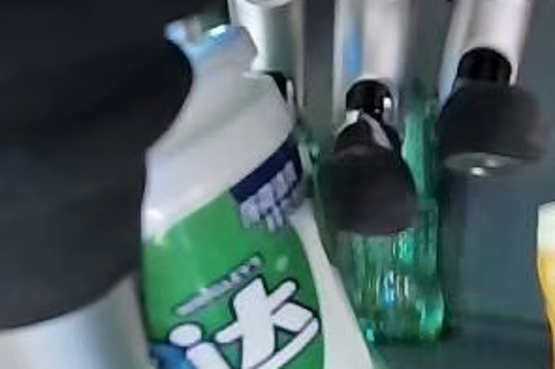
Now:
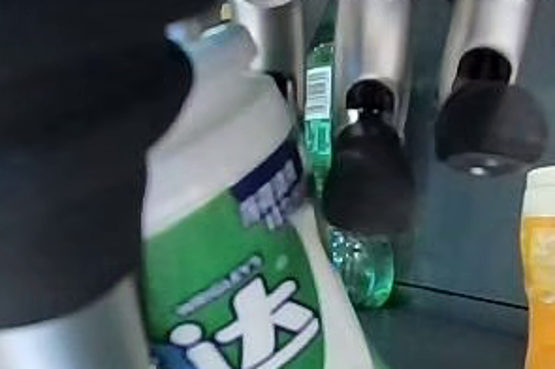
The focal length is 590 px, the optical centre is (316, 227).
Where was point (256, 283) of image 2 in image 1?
moved
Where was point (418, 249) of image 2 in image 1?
[463, 281]
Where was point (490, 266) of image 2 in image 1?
[530, 294]
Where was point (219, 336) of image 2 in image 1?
moved
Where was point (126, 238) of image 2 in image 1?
on the gripper
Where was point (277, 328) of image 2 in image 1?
moved
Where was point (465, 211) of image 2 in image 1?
[503, 244]
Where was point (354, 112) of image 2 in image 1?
on the gripper
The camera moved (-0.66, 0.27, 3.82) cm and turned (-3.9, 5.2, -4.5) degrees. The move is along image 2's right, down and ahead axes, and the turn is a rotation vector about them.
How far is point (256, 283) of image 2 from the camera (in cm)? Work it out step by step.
Same point in image 1: it moved, so can't triangulate
Depth ≈ 9.7 cm
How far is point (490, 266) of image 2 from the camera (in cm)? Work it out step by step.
Same point in image 1: (530, 294)
Lens distortion: small
Corrected for the turn = (530, 294) rotated by (3.9, -5.2, 4.5) degrees = (466, 266)
Shift in x = 466 − 490 = -24 px
Pixels from centre = 466 − 316 = 150 px
Depth = (focal length × move right − pixels from centre × move ahead) ÷ shift = (590 × (-0.66) − 150 × 3.82) ÷ (-24) = (-389.4 − 573) ÷ (-24) = -962.4 ÷ (-24) = 40.1 cm
